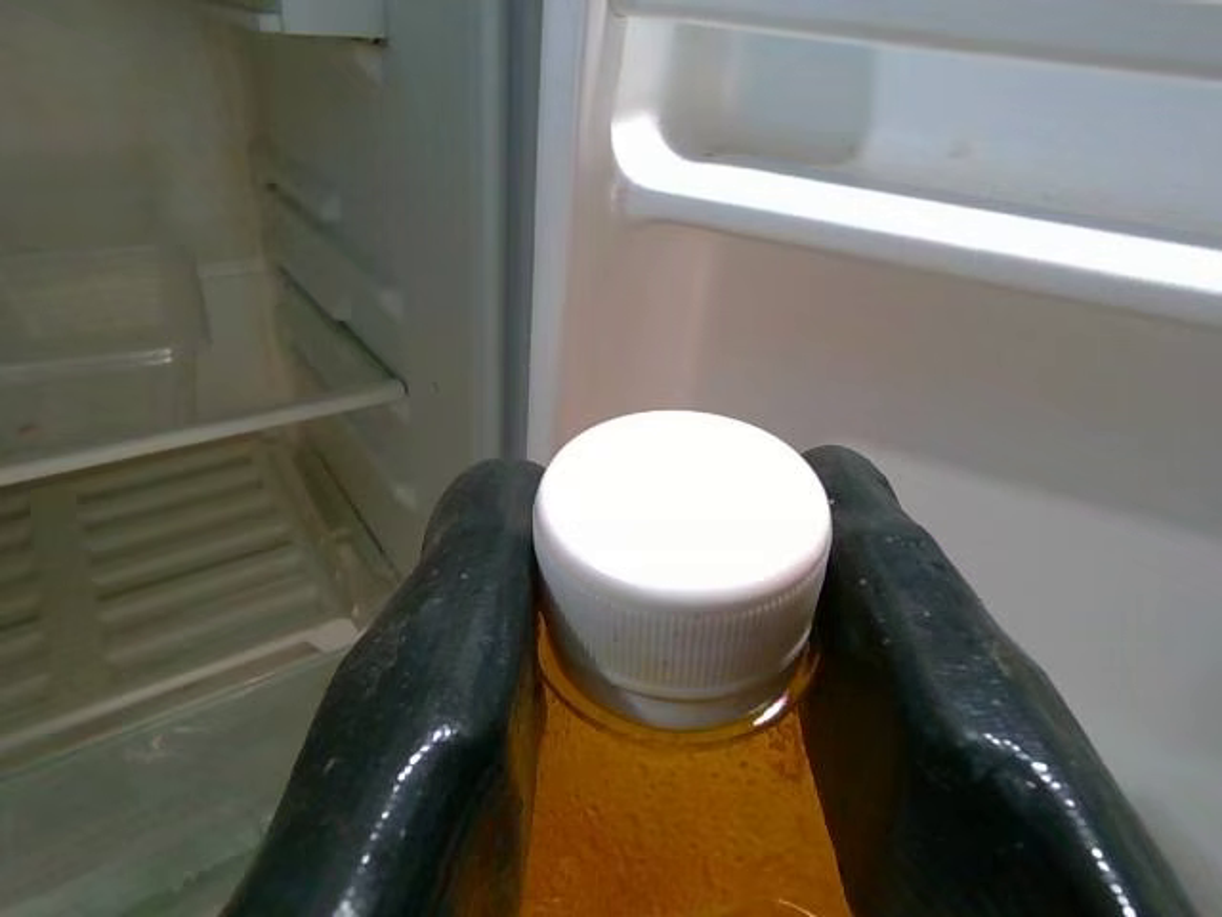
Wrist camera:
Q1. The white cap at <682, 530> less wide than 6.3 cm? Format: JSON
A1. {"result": true}

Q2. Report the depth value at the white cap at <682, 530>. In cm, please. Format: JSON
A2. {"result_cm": 6.9}

